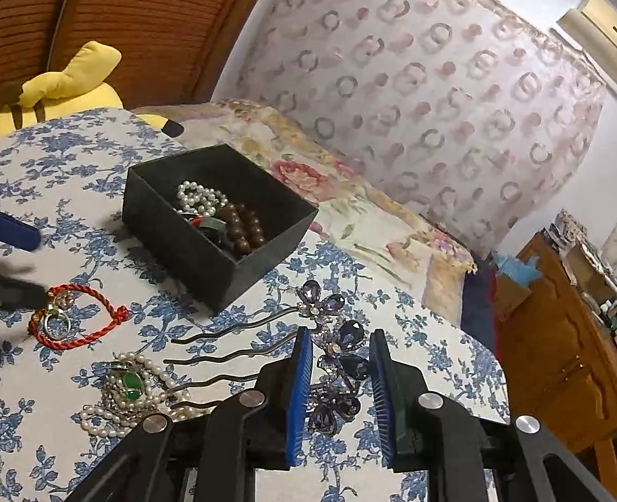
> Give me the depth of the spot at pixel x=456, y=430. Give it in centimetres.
6 centimeters
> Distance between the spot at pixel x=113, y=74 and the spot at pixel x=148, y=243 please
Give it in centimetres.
93 centimeters
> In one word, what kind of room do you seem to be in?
Bedroom
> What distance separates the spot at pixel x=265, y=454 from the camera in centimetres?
6 centimeters
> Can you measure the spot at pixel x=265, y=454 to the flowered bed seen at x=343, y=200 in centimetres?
114 centimeters
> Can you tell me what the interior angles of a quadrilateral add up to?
The interior angles of a quadrilateral add up to 360 degrees.
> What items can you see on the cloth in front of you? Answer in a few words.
Hair forks, pearl jewelry, red bracelet, dark box
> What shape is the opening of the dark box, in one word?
Rectangular
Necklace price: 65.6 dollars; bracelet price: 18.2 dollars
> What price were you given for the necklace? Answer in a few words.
65.6 dollars
